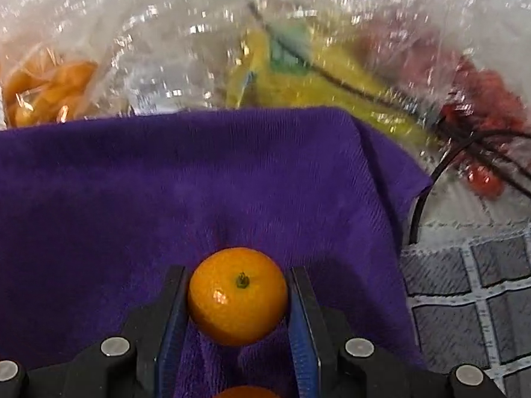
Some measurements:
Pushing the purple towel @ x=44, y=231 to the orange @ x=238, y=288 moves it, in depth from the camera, closer
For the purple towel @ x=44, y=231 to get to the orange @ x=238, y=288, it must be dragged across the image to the right.
